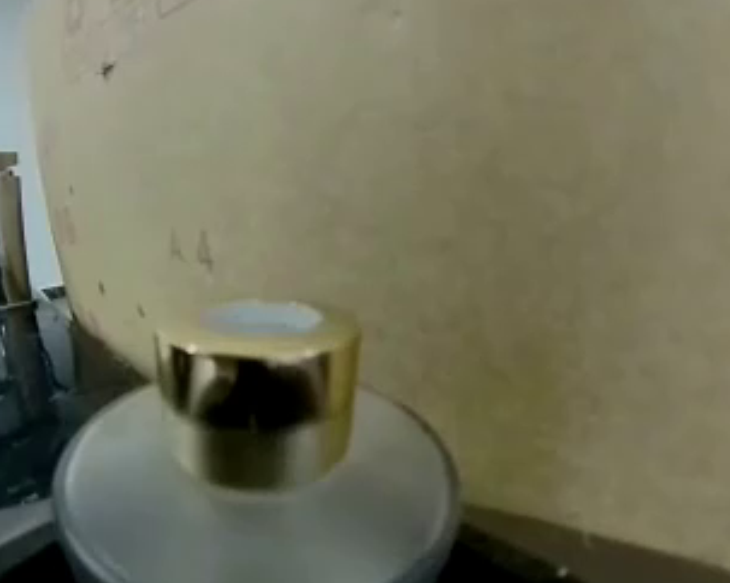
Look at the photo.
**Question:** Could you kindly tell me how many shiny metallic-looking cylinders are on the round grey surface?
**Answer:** There is one.

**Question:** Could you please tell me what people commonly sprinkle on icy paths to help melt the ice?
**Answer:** Salt

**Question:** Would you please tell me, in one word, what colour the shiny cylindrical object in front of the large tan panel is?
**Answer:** Gold

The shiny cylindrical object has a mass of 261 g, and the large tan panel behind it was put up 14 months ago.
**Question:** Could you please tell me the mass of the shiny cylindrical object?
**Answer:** The shiny cylindrical object has a mass of 261 g.

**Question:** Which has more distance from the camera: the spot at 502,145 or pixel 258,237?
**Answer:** pixel 258,237

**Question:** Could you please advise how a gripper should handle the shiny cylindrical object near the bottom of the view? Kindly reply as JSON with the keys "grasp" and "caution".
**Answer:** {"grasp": "close gently on opposite sides of the curved wall", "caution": "avoid scratching the glossy surface"}

